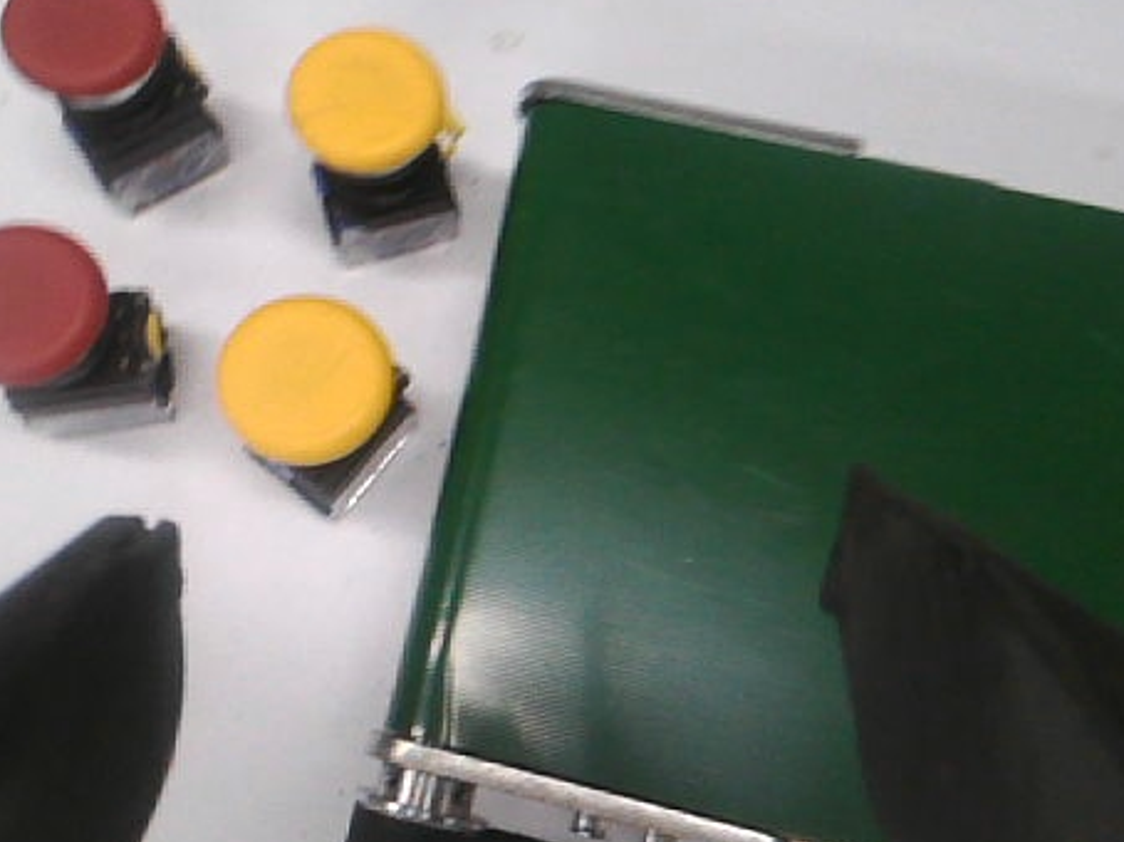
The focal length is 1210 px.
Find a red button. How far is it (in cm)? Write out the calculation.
Pixel: (18, 300)
Endpoints: (18, 226), (18, 385)
Apparent span = 385 - 226 = 159 px
Real span ≈ 3.6 cm
Distance from the camera = focal length × real span / apparent span = 1210 × 3.6 / 159 = 27.4 cm
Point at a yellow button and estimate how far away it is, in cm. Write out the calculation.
Pixel: (303, 365)
Endpoints: (219, 381), (394, 381)
Apparent span = 394 - 219 = 175 px
Real span ≈ 3.8 cm
Distance from the camera = focal length × real span / apparent span = 1210 × 3.8 / 175 = 26.3 cm
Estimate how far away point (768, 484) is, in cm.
26.4
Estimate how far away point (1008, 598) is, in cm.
9.4
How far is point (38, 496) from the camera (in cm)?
32.9
